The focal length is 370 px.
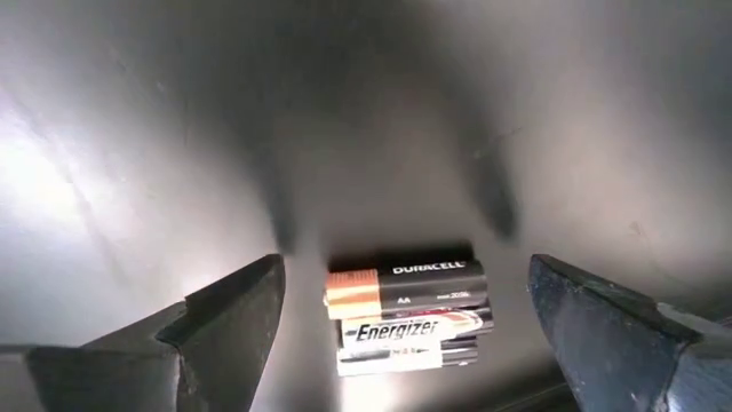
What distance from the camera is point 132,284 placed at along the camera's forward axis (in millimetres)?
125

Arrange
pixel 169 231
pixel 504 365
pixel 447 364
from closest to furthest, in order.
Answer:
1. pixel 169 231
2. pixel 447 364
3. pixel 504 365

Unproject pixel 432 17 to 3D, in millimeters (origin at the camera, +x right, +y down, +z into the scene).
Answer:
(15, -44, 86)

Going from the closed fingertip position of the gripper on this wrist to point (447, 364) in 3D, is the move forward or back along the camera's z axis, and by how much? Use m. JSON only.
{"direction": "forward", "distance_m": 0.026}

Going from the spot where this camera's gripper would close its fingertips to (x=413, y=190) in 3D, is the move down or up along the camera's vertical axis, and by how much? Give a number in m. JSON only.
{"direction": "up", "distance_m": 0.024}

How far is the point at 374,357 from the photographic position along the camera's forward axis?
128mm

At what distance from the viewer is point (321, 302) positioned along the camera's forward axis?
13.7 cm

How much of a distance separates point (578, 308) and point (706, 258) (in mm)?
100

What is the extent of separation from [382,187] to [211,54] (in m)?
0.056

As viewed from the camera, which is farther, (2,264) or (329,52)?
(2,264)

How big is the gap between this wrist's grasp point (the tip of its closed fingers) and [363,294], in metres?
0.014

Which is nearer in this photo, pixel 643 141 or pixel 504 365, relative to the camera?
pixel 643 141

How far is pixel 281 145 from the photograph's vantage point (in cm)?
10.1

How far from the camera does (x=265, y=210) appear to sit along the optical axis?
0.112 metres

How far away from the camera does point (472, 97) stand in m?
0.098

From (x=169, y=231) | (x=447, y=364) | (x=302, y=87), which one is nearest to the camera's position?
(x=302, y=87)

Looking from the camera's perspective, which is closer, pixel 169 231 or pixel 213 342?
pixel 213 342

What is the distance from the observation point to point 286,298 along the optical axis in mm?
134

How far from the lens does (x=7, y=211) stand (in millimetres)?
106

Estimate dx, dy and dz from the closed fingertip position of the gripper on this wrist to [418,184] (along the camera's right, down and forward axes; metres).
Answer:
(0.005, -0.026, 0.003)

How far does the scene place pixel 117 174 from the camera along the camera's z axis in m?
0.102

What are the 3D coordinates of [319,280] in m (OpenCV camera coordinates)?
(-0.017, 0.025, 0.130)

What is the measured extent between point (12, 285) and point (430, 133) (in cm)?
14.3

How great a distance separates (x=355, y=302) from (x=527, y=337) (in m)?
0.094

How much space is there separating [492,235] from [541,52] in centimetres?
5.9

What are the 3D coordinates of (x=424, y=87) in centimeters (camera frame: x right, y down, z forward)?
(1.5, -3.1, 9.5)

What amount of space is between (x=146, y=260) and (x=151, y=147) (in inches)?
1.65
